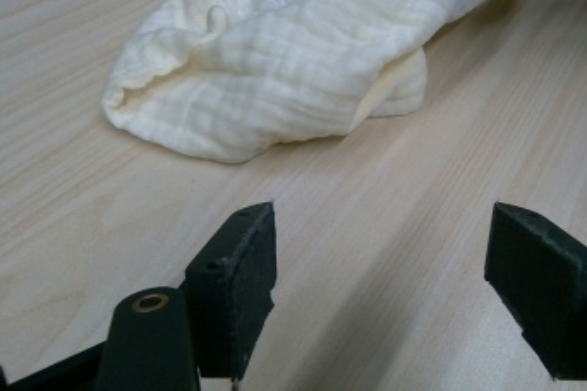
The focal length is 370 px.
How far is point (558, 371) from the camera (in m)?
0.073
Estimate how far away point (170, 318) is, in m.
0.062
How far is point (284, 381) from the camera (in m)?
0.118
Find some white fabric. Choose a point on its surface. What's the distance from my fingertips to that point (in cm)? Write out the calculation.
Where the fingertips would meet: at (381, 230), depth ≈ 11.4 cm
White fabric: at (244, 74), depth ≈ 14.7 cm
Ahead = object depth - fingertip depth = 14.7 - 11.4 = 3.3 cm
Right of the fingertips ≈ -5.1 cm
Down from the fingertips ≈ -5.9 cm
Straight-line distance = sqrt(ahead^2 + right^2 + down^2) = sqrt(3.3^2 + (-5.1)^2 + (-5.9)^2) = 8.5 cm
